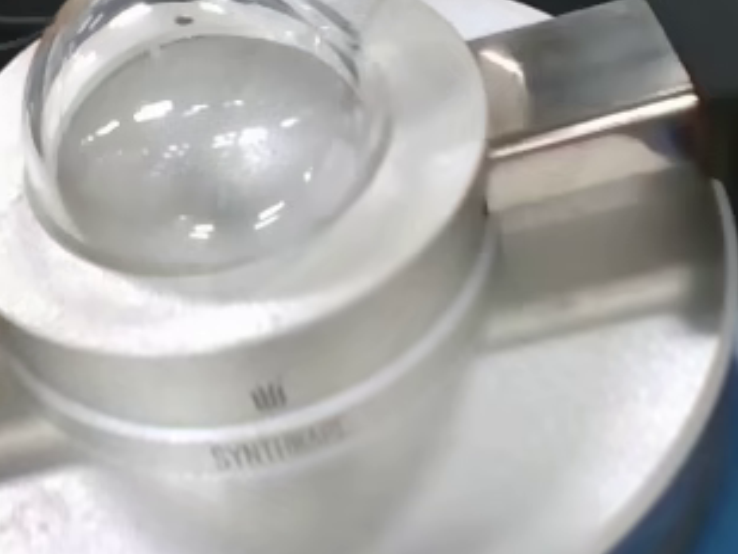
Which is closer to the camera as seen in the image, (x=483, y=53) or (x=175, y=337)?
(x=175, y=337)

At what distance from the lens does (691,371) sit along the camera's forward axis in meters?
0.200

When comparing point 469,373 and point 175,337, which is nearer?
point 175,337

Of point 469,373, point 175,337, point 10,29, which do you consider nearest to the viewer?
point 175,337

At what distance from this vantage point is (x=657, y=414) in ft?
0.643

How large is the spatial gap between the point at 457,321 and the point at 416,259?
0.018 metres

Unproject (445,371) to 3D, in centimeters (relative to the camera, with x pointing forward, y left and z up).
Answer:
(20.3, -1.1, -1.3)

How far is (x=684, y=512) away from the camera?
8.08 inches

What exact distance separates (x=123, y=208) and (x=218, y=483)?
0.130ft

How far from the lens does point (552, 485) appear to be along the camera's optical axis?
0.191 metres

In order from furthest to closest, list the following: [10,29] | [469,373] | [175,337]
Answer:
1. [10,29]
2. [469,373]
3. [175,337]

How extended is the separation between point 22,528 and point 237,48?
0.072m

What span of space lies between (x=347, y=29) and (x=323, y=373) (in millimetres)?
53

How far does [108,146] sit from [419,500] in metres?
0.063

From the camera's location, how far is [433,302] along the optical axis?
7.67 inches

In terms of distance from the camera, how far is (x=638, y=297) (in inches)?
8.24

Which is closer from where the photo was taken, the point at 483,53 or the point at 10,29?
the point at 483,53

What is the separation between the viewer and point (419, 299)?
19.2 centimetres

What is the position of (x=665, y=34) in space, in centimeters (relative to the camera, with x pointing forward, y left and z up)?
(20.8, -4.1, 3.4)

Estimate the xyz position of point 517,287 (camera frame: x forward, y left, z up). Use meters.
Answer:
(0.212, -0.021, -0.002)

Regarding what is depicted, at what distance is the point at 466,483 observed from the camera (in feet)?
0.632

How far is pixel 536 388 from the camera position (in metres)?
0.201

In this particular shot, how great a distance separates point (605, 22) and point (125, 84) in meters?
0.069
